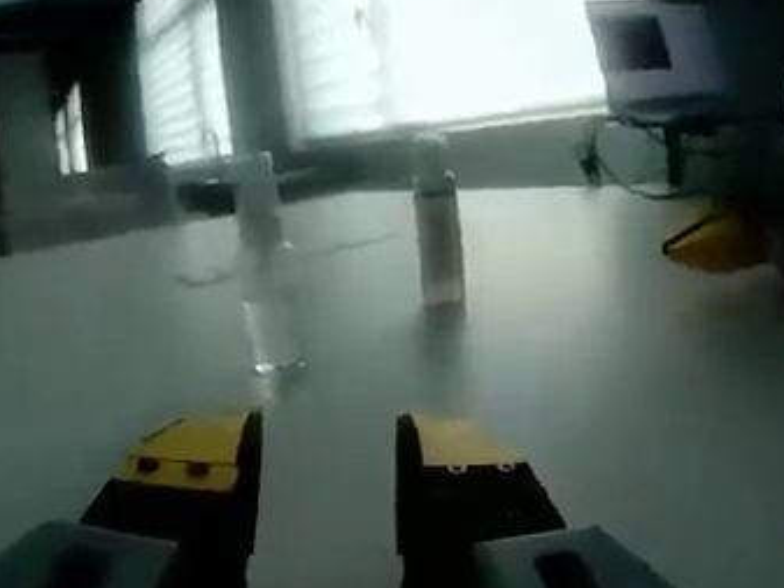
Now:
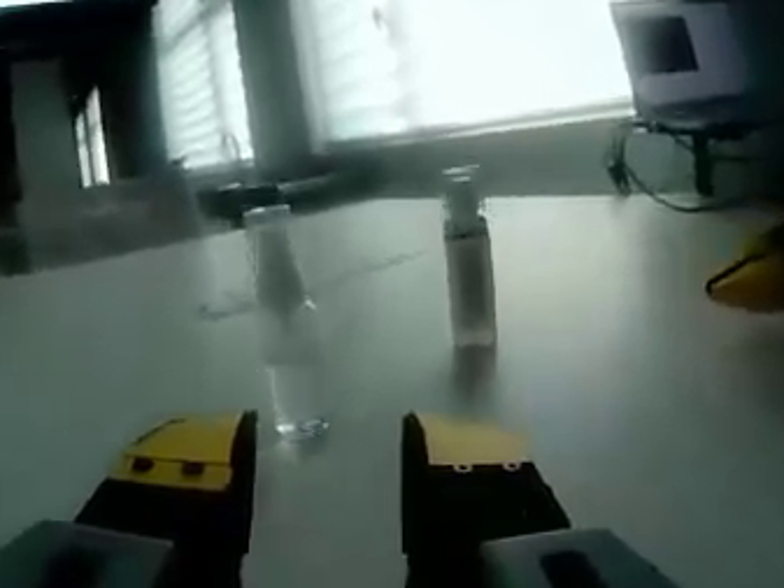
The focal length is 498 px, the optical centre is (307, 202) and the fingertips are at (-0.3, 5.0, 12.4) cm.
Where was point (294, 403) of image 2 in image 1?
[272, 341]
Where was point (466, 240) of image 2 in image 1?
[435, 199]
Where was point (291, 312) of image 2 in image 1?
[270, 250]
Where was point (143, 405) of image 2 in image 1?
[127, 382]
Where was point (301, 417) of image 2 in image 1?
[279, 356]
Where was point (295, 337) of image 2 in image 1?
[274, 274]
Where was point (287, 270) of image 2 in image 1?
[267, 216]
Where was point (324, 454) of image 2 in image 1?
[302, 388]
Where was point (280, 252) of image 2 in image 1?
[261, 199]
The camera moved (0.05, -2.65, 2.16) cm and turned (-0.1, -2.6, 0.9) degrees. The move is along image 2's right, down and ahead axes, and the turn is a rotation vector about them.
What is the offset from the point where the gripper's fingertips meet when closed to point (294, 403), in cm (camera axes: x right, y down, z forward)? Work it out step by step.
Same point in image 1: (272, 341)
Lens distortion: too large to triangulate
Estimated depth ≈ 24.5 cm
Right of the camera ≈ -0.7 cm
Down from the camera ≈ 10.5 cm
From the fingertips = (right, down, depth) − fingertips = (-0.7, 10.5, 24.5) − (-0.3, 5.0, 12.4) = (-0.4, 5.5, 12.1) cm
Between the fingers? no
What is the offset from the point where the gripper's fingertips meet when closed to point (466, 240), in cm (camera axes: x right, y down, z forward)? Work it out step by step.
Same point in image 1: (435, 199)
Lens distortion: small
Without the rotation = (435, 199) rotated by (0.1, 2.6, -0.9) degrees = (459, 196)
Shift in y = 196 − 240 = -44 px
Pixels from centre = 196 − 202 = -6 px
Depth = (focal length × move down − pixels from centre × move ahead) / shift = (498 × (-2.65) − (-6) × 2.16) / (-44) = (-1319.7 − (-12.96)) / (-44) = -1306.74 / (-44) = 29.7 cm
Right of the camera ≈ 9.9 cm
Down from the camera ≈ 2.4 cm
From the fingertips = (right, down, depth) − fingertips = (9.9, 2.4, 29.7) − (-0.3, 5.0, 12.4) = (10.2, -2.6, 17.3) cm
Between the fingers? no
